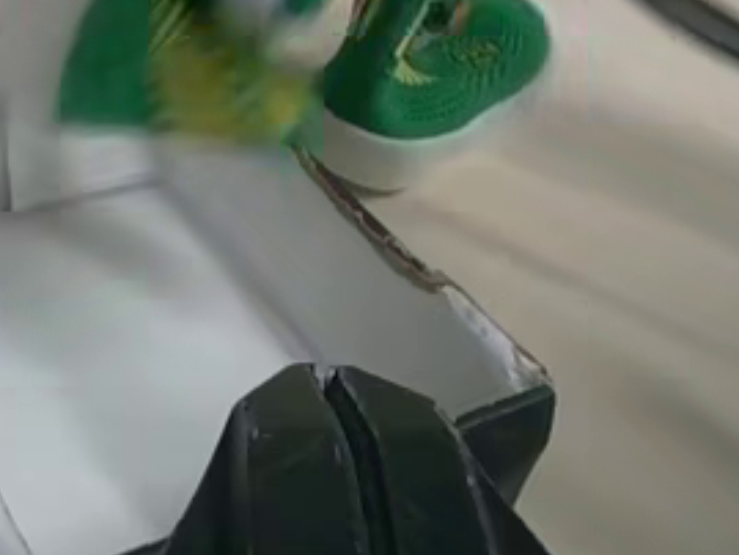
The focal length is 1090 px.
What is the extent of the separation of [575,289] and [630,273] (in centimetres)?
2.7

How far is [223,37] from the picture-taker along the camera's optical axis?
0.21m

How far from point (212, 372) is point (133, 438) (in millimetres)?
34

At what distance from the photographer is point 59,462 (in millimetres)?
261

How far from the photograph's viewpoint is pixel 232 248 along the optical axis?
32.5 cm

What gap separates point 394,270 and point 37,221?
4.87 inches

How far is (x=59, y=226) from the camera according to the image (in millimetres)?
326

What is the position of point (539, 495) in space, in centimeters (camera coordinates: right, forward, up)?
(4.6, 30.2, -6.1)

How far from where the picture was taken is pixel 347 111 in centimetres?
38.0

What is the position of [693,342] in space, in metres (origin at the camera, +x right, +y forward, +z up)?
(0.106, 0.374, -0.022)

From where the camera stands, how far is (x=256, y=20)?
202 mm

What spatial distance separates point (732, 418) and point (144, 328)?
184 mm

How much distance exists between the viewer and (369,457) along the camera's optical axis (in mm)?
75

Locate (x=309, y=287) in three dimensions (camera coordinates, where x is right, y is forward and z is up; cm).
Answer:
(-1.7, 29.7, -0.3)

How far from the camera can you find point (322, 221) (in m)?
0.28

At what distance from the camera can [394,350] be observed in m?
0.27

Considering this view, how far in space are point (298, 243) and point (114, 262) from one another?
6.3cm
